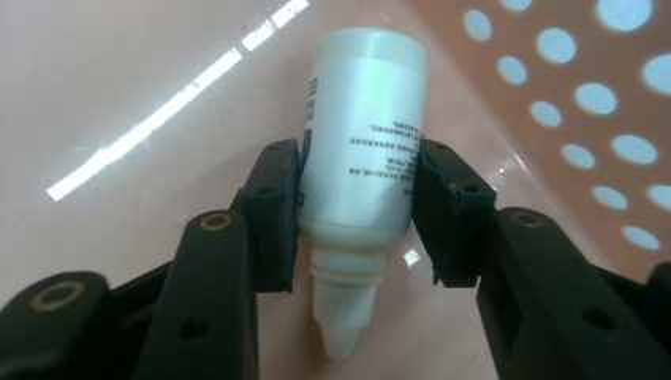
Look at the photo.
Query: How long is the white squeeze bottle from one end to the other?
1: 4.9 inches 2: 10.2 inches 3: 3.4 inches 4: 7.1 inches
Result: 3
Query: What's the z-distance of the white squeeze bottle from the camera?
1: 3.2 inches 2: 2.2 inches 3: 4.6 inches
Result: 1
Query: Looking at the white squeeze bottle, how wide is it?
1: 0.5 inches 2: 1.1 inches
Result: 2
